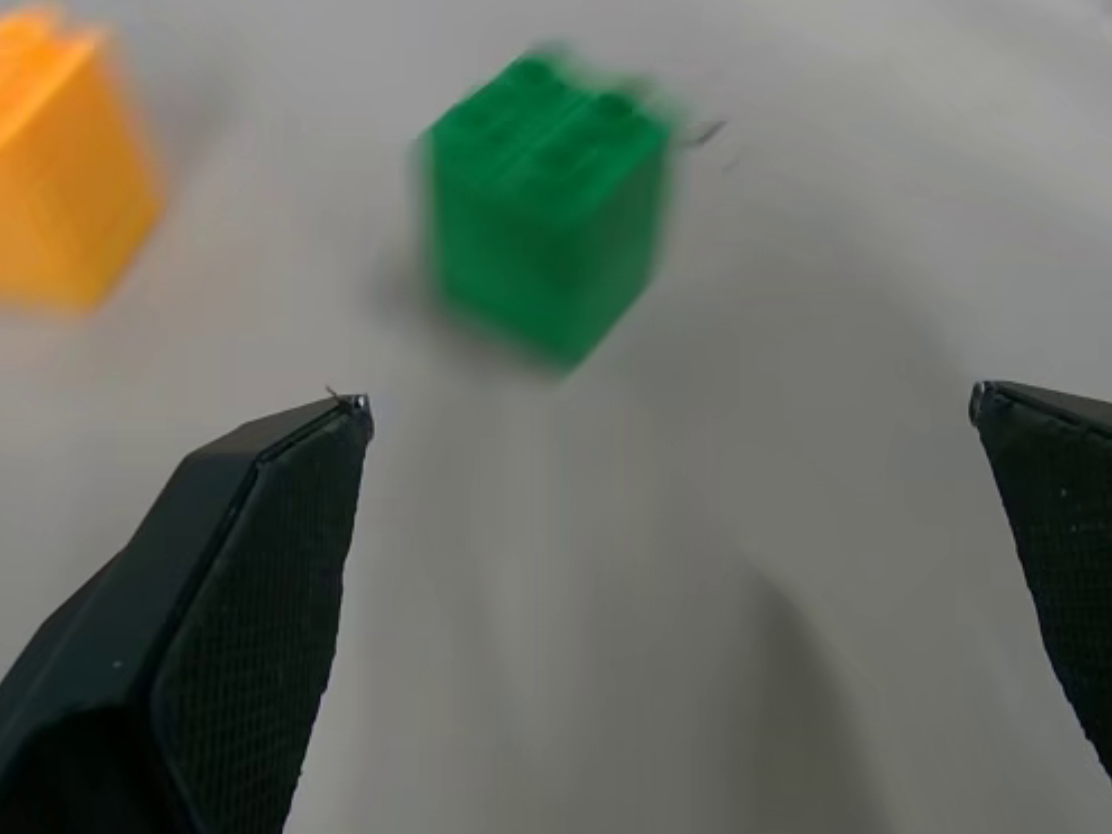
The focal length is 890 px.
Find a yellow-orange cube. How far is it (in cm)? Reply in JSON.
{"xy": [10, 151], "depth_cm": 13.7}
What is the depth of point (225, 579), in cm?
6.5
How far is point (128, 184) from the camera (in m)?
0.17
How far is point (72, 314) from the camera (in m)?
0.17
